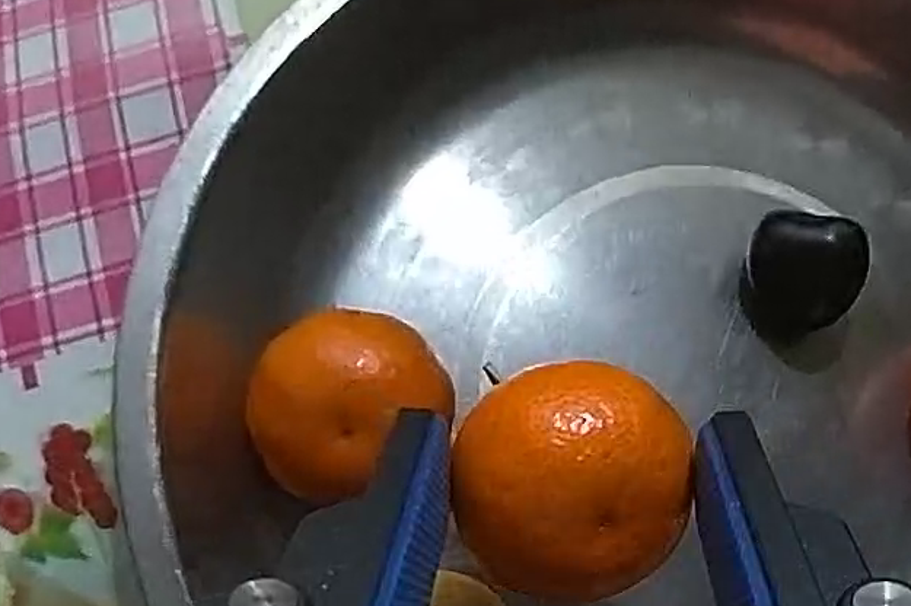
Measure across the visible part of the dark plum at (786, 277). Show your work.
True span ≈ 2.6 cm
Endpoints: (740, 272), (863, 287)
Span in pixels = √((863 - 740)² + (287 - 272)²) = 124 px
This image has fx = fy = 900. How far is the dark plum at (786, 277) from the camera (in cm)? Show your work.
Distance from the camera = focal length · true span / span in pixels = 900 · 2.6 / 124 = 18.9 cm
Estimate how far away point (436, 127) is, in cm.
19.2
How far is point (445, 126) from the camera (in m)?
0.193
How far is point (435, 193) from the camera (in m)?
0.189
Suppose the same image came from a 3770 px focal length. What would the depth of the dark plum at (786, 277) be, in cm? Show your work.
Distance from the camera = focal length · true span / span in pixels = 3770 · 2.6 / 124 = 79.0 cm
